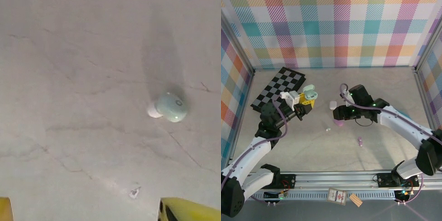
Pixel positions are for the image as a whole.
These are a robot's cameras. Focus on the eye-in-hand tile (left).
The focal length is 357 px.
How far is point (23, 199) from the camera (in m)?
0.33
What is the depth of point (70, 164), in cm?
29.6
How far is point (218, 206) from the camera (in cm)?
22.8
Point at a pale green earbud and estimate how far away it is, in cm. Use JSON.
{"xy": [168, 106], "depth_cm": 24.6}
